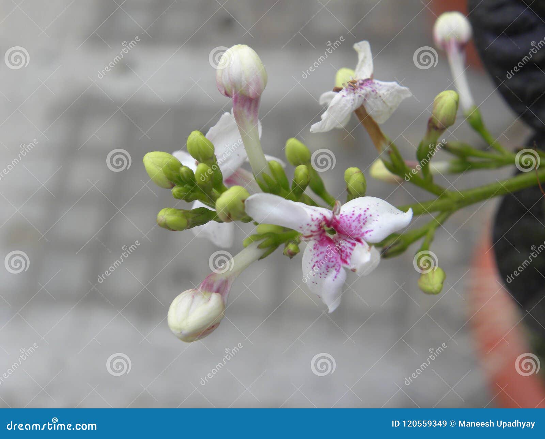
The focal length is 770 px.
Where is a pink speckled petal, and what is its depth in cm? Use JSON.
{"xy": [286, 214], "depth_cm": 10.9}
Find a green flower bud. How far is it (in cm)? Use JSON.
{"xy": [162, 168], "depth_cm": 11.9}
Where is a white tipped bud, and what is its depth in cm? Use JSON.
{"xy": [195, 314], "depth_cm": 11.4}
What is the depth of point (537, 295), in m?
0.17
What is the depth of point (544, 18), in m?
0.15
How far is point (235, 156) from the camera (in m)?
0.12
